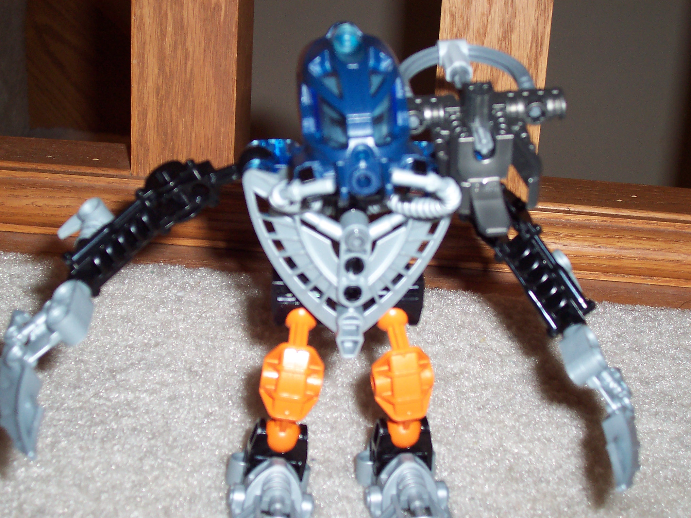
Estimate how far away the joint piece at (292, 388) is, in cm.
35.7
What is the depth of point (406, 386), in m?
0.352
